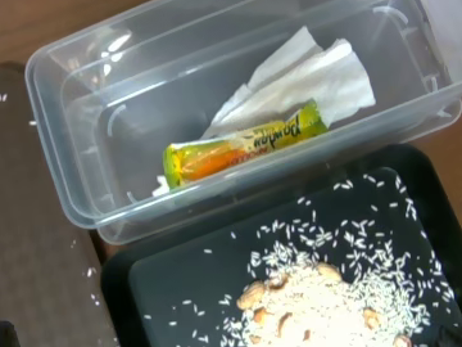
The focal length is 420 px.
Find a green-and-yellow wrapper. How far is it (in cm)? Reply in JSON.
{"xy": [195, 158], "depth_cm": 32.9}
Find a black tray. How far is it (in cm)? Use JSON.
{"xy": [164, 273], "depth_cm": 35.6}
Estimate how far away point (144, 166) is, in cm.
37.1
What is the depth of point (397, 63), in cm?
35.9
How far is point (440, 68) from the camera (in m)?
0.346
